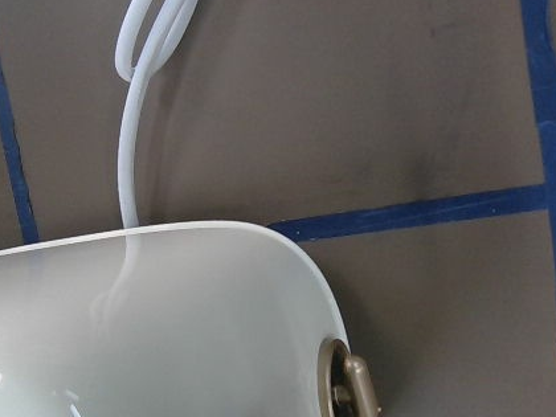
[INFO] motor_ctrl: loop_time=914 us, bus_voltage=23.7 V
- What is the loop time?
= The loop time is 914 us.
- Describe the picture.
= A glossy white object with a bronze-coloured metal fitting sits on a brown surface marked with blue lines, with a looped white cable beside it.
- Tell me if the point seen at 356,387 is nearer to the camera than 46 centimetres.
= yes
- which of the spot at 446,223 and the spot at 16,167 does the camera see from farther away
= spot at 16,167
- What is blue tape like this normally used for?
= Marking or masking surfaces.
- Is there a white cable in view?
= Yes, a white cable is visible.
